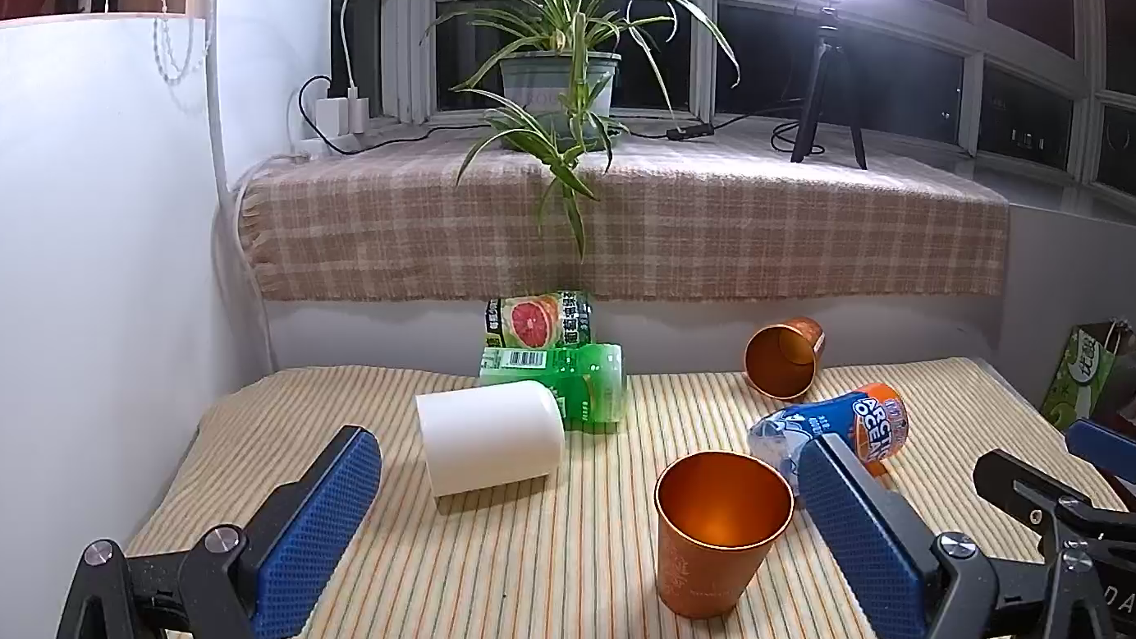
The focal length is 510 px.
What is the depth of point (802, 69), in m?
1.15
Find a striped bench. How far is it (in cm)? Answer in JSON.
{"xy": [501, 635], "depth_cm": 23.2}
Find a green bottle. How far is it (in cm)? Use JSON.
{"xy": [575, 380], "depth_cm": 38.9}
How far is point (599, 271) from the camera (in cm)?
49.7
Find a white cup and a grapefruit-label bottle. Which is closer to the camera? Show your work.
White cup: at (493, 435), depth ≈ 31.7 cm
Grapefruit-label bottle: at (538, 320), depth ≈ 44.9 cm
Depths: 31.7 < 44.9
Closer: white cup
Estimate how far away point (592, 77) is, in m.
0.55
